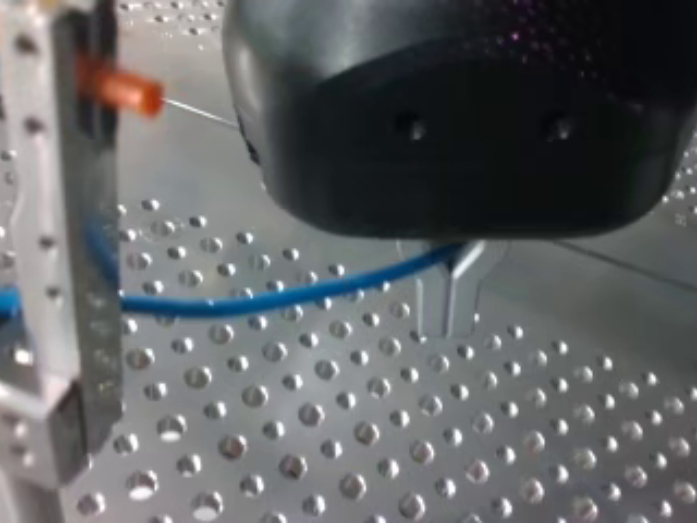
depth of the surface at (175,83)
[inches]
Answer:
Looks like 13.4 inches.
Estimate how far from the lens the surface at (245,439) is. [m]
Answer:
It's roughly 0.214 meters from the lens.
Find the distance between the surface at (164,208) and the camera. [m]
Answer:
Maybe 0.279 meters.
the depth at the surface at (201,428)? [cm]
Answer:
Close to 21.4 centimeters.
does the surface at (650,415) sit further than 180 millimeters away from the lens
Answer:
Yes.
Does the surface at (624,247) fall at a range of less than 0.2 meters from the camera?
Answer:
No.
